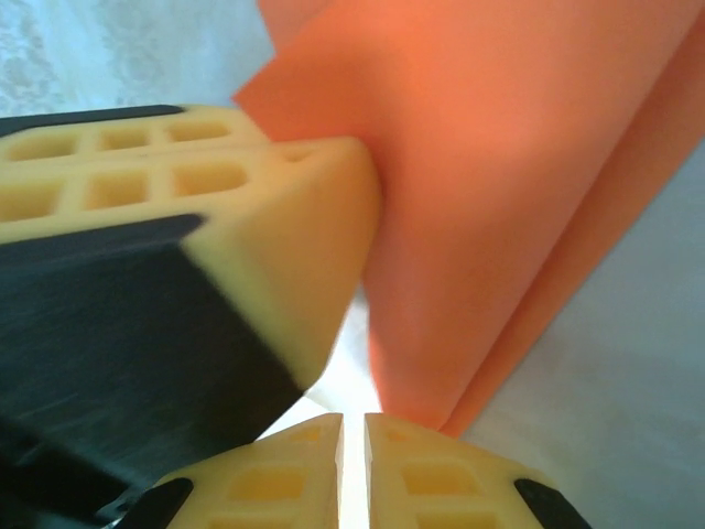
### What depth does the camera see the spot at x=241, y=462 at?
6.9 cm

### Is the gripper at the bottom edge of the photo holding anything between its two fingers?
No, there is nothing visible between its two fingertips, though an orange sheet-like item is just beyond them.

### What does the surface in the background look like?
It is a pale, whitish surface, with a faint pattern visible at the top left.

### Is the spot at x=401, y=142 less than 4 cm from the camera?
no

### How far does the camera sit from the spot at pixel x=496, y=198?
6.4 cm

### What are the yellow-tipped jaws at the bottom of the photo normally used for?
They are normally used for gripping and picking up objects.

